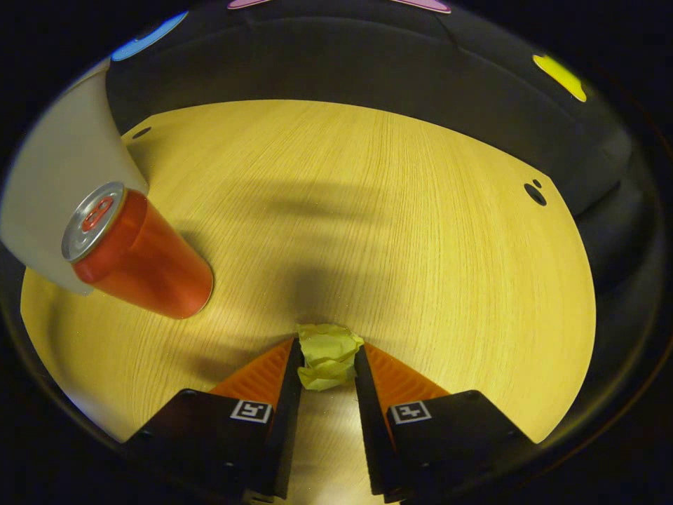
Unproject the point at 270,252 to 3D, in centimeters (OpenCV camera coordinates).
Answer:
(-5.2, 0.0, 17.5)

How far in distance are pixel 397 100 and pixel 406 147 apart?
0.203m

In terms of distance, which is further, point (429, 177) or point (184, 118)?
point (184, 118)

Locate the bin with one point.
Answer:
(62, 193)

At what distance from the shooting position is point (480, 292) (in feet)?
0.566

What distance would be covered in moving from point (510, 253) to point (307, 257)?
221 millimetres

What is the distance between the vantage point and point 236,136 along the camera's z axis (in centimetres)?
26.2

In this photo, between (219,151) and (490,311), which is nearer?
(490,311)

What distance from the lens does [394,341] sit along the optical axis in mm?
148

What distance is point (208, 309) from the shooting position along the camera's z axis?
147 millimetres

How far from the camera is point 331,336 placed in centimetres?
13.0

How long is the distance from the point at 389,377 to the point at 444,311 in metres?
0.089

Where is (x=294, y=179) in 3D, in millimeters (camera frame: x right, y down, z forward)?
(-41, -84, 215)

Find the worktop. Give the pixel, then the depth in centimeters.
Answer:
(402,232), 19.4 centimeters

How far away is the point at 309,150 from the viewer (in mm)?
245

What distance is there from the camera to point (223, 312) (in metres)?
0.148

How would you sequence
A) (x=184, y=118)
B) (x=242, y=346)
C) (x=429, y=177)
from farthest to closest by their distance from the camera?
1. (x=184, y=118)
2. (x=429, y=177)
3. (x=242, y=346)

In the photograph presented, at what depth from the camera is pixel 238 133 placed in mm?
266

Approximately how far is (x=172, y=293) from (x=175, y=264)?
0.022m
